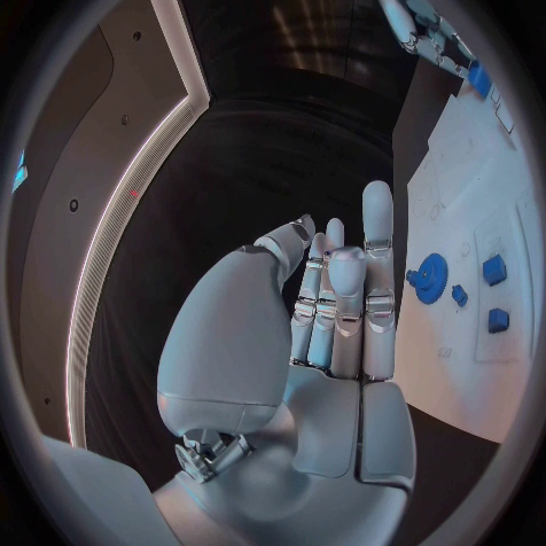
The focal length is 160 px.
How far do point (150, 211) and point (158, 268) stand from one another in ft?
1.35

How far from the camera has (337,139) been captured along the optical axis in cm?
73.3

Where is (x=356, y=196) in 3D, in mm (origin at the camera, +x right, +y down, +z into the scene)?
(380, -281, 622)

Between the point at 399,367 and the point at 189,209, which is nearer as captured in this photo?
the point at 399,367

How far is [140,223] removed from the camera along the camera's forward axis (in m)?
0.85

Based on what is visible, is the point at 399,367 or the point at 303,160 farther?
the point at 303,160

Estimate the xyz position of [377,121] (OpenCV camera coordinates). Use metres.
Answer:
(0.740, -0.870, 0.748)

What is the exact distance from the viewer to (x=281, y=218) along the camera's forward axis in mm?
653

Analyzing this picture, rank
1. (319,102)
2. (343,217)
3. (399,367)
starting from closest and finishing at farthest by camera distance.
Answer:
1. (399,367)
2. (343,217)
3. (319,102)

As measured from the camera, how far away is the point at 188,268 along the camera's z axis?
0.68 metres

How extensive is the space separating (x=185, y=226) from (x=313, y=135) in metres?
0.83

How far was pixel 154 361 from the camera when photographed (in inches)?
23.58

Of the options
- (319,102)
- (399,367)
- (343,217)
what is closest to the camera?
(399,367)

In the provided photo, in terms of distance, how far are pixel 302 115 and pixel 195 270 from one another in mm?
1012

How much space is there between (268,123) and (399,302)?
1.07m

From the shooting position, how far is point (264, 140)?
2.642 feet

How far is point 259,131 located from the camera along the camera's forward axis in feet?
2.75

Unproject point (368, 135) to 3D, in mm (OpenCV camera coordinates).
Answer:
(597, -693, 721)

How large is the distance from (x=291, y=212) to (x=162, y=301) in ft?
2.34

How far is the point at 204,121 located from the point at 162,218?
0.81 metres

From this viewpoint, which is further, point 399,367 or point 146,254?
point 146,254

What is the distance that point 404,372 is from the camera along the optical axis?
0.17m

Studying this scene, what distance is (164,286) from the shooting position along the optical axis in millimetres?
683
